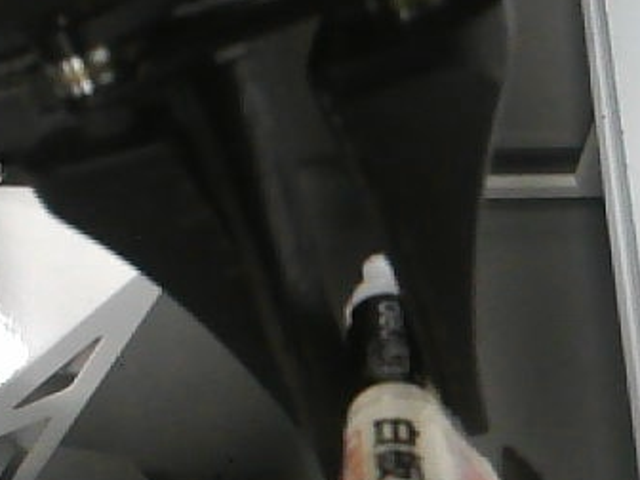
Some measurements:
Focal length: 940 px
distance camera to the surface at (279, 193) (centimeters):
13
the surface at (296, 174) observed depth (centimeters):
13
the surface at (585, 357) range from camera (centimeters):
121
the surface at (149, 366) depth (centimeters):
125
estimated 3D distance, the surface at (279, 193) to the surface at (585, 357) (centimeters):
115
